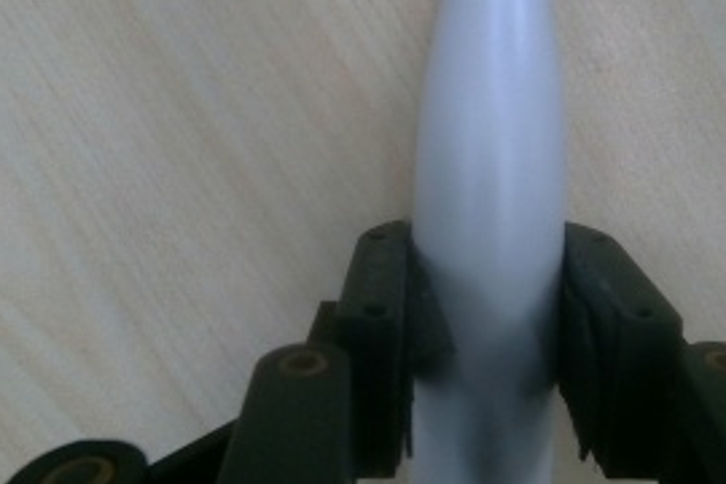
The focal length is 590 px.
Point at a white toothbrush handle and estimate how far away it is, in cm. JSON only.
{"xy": [490, 176], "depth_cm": 8.0}
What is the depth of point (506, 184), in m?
0.08
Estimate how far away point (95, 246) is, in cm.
11.5
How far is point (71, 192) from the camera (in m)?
0.11
